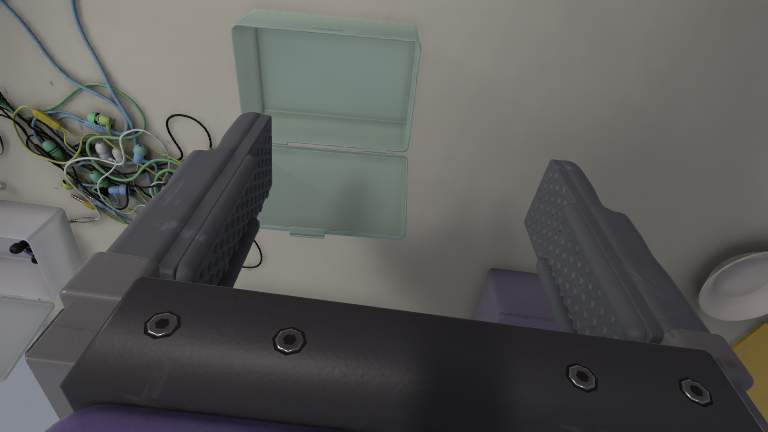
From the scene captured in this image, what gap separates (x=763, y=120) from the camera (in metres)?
0.390

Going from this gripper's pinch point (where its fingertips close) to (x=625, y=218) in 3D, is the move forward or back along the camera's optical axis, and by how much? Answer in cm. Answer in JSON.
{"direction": "back", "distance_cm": 3.2}

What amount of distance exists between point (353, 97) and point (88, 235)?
36.2 centimetres

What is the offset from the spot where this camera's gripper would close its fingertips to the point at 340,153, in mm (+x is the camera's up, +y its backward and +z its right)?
(37, -206, -44)

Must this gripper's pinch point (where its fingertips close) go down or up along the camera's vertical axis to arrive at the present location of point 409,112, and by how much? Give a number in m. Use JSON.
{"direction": "up", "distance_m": 0.072}

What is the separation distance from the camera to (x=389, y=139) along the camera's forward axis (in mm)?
372

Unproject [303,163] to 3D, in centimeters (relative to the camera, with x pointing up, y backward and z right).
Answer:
(4.3, -34.7, -6.5)

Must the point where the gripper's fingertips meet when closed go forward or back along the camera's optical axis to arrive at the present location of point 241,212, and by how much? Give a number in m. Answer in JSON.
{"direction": "back", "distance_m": 0.031}

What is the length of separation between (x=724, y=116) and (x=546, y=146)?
0.513 ft

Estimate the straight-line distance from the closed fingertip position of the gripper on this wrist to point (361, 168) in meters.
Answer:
0.199

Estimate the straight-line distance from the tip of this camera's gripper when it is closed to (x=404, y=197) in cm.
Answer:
17.5

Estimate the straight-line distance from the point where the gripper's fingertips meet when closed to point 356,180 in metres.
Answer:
0.188

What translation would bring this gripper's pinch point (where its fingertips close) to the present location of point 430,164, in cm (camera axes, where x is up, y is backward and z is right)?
(3.6, -27.6, 3.9)

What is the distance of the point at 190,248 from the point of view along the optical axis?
0.286 feet

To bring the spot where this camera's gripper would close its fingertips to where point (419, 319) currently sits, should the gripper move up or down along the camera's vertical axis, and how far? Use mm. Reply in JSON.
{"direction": "down", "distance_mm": 32}

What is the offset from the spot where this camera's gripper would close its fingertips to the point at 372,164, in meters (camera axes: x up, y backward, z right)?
(0.027, -0.200, -0.017)

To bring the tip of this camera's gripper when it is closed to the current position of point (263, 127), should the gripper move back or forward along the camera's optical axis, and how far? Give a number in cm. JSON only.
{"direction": "back", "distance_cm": 1.9}

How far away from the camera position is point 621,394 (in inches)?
2.44

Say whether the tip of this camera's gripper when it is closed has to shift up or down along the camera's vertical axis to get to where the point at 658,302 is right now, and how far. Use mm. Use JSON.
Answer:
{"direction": "down", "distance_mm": 35}

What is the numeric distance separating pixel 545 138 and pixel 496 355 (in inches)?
15.04
